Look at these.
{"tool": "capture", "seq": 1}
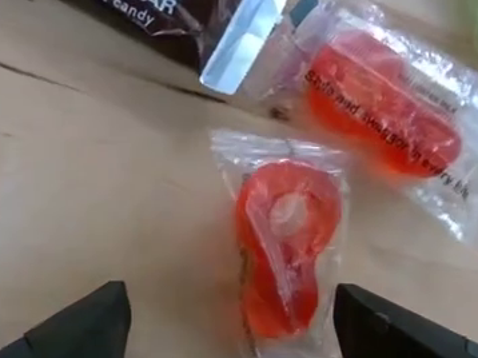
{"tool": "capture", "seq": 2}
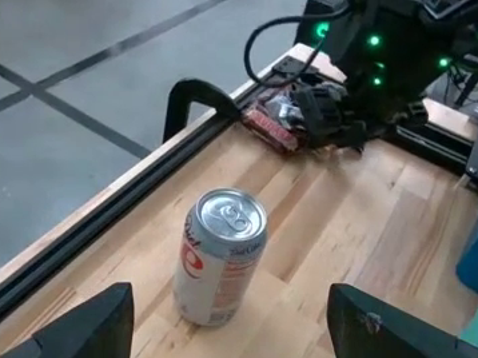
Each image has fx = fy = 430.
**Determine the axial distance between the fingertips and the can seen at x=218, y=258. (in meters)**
0.200 metres along the approach axis.

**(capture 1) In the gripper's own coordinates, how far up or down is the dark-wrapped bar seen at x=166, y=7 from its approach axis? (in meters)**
You need 0.069 metres up.

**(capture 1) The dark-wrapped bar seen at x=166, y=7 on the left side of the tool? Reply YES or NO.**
YES

